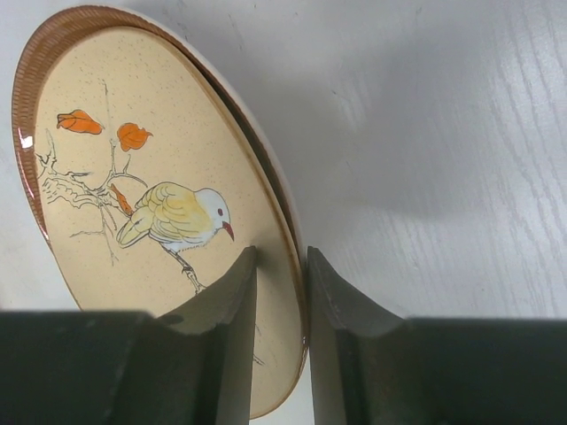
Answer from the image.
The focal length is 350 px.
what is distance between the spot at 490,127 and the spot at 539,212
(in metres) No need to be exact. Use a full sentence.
In the real scene, the spot at 490,127 and the spot at 539,212 are separated by 0.04 m, point to point.
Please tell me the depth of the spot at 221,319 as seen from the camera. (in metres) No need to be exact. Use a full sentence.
Seen from the camera, the spot at 221,319 lies at a depth of 0.08 m.
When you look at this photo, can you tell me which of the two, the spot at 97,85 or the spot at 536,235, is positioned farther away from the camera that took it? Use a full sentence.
Of the spot at 97,85 and the spot at 536,235, the one sitting further away is the spot at 97,85.
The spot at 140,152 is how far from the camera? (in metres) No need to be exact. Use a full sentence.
Seen from the camera, the spot at 140,152 lies at a depth of 0.17 m.
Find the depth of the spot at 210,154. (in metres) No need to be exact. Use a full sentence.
The camera is separated from the spot at 210,154 by 0.15 m.
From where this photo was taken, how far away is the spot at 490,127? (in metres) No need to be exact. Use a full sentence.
In this image, the depth of the spot at 490,127 is roughly 0.14 m.
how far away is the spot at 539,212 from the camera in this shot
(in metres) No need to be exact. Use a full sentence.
Measured from the camera, the spot at 539,212 is 0.14 m away.
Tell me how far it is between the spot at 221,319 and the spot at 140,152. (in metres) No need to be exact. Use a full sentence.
The vector from the spot at 221,319 to the spot at 140,152 has a length of 0.12 m.
